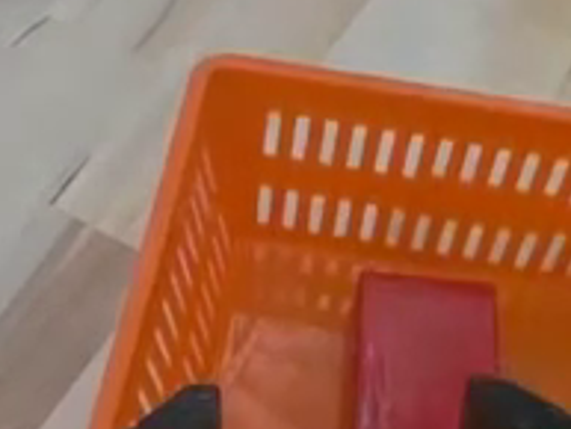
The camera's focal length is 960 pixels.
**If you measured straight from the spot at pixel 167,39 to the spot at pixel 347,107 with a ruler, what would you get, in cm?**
10.2cm.

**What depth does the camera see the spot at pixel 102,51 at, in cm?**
31.1cm.

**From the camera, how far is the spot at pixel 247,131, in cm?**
24.0cm.

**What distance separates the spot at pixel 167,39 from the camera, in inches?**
12.4in.

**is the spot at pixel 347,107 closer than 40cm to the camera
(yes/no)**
Yes.

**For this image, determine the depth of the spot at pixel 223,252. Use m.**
0.253m.

